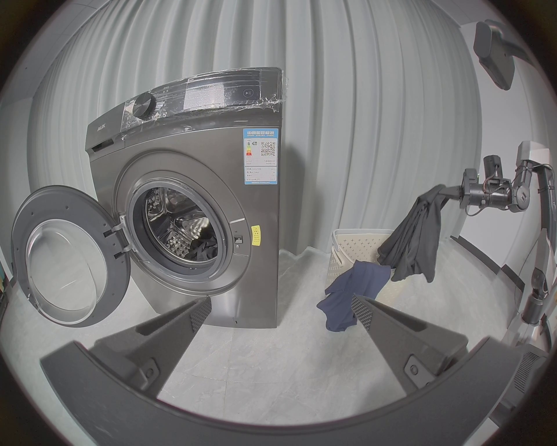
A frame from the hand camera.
Prompt: Ranking the drum located at (186, 230) and the spot at pixel (176, 123) by distance from the camera, which comes out farther?
Response: drum located at (186, 230)

Prompt: Ranking the spot at pixel (292, 325) and the spot at pixel (292, 201) by distance from the camera, which comes out farther?
Response: spot at pixel (292, 201)

Prompt: Ranking the spot at pixel (310, 186) and the spot at pixel (292, 255) by distance from the camera, which comes out farther?
Response: spot at pixel (292, 255)

Prompt: I want to know how far the spot at pixel (386, 142) is from the camera. [cm] Digits only.
Response: 76.6

Prompt: At what distance from the camera does the spot at pixel (294, 268) appear? [cm] Digits only.
Response: 93.4

